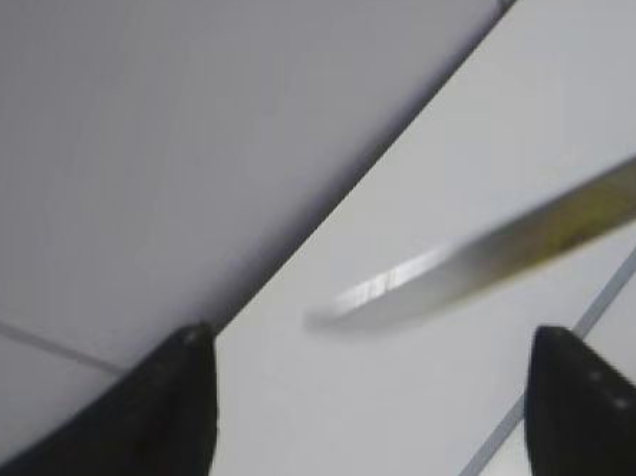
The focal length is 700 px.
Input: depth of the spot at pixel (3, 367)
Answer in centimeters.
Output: Roughly 43.2 centimeters.
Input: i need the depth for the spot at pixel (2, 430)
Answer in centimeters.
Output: Roughly 46.8 centimeters.
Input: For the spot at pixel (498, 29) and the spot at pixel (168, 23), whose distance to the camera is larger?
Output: The spot at pixel (498, 29).
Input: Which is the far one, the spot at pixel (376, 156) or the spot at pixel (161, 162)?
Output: The spot at pixel (376, 156).
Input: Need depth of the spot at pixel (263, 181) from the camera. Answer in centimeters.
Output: Roughly 46.6 centimeters.
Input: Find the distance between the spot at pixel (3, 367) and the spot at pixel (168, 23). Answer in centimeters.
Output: Roughly 22.7 centimeters.
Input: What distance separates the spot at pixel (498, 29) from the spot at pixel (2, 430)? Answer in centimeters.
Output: Roughly 42.9 centimeters.
